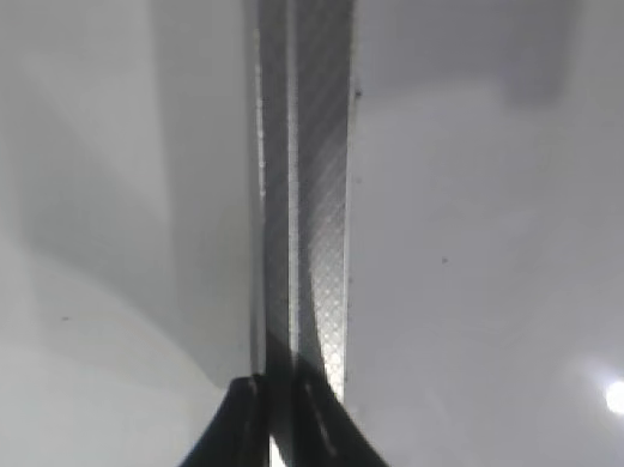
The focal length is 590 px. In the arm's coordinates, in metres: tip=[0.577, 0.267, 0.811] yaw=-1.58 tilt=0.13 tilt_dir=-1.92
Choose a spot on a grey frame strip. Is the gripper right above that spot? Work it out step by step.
Grey frame strip: at (306, 181)
Spot straight below the gripper: (270, 381)
Offset right in the image ≈ 0.007 m
Offset up in the image ≈ 0.050 m
Image right, in the arm's axes = (cos(yaw), sin(yaw)) = (cos(-1.58), sin(-1.58)) = (-0.009, -1.000)
Image up, in the arm's axes = (-sin(yaw), cos(yaw)) = (1.000, -0.009)
Move = offset right · image right + offset up · image up = 0.007 · (-0.009, -1.000) + 0.050 · (1.000, -0.009) = (0.050, -0.007) m
Goal = tip + move = (0.577, 0.267) + (0.050, -0.007) = (0.627, 0.260) m
Length of the move = √(0.050² + (-0.007)²) = 0.050 m
Lined up (within 0.02 m)? 0.050 ≥ 0.02, so no
